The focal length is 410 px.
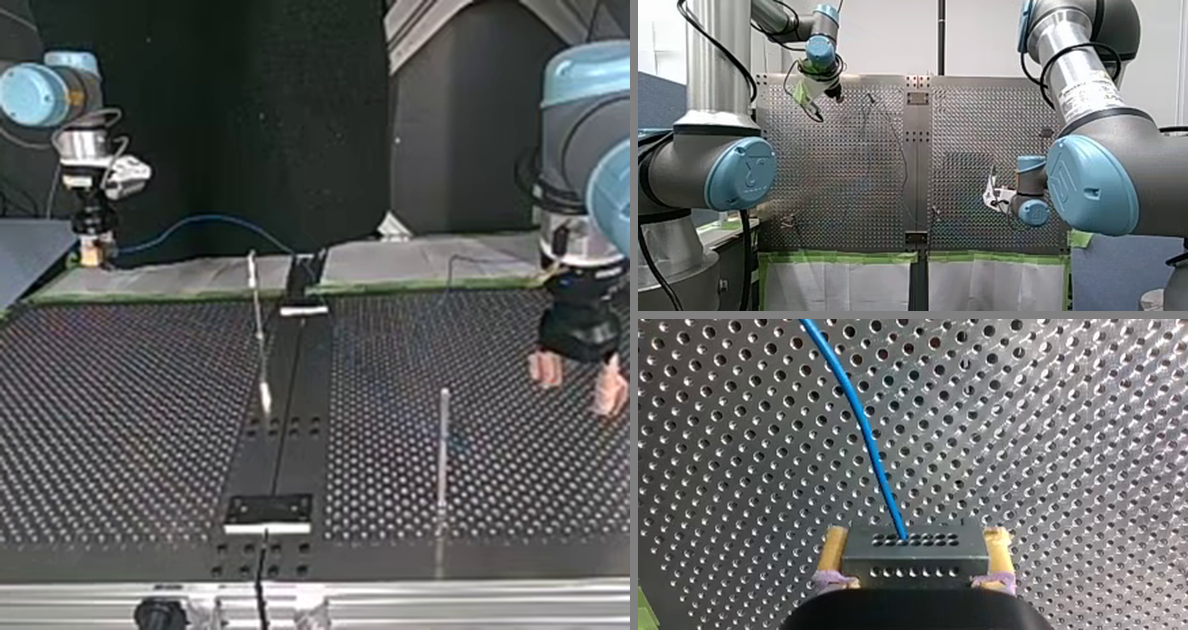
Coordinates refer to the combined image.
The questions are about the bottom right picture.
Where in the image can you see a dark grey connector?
(916,556)

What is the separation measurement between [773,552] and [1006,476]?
22.6 cm

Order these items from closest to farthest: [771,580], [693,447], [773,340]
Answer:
1. [773,340]
2. [693,447]
3. [771,580]

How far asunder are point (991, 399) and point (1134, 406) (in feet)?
0.374

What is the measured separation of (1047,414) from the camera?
1.082ft

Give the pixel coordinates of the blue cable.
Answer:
(860, 418)

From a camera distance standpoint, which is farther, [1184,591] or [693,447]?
[1184,591]

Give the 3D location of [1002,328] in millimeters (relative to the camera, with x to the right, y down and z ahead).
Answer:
(65, -107, 302)

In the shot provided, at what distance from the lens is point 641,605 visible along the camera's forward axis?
409 mm

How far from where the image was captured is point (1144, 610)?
0.421m

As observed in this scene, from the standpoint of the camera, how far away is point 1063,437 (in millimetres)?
338

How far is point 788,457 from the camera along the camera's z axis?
1.122 feet

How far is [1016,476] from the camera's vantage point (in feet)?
1.156

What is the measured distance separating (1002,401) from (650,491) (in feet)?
1.008

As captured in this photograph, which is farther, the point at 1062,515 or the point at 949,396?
the point at 1062,515

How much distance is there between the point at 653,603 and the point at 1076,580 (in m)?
0.422

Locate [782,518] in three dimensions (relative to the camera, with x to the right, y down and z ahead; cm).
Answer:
(-11.8, 4.1, 37.0)

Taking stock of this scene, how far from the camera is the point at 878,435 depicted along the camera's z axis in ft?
1.113

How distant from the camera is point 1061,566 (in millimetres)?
395
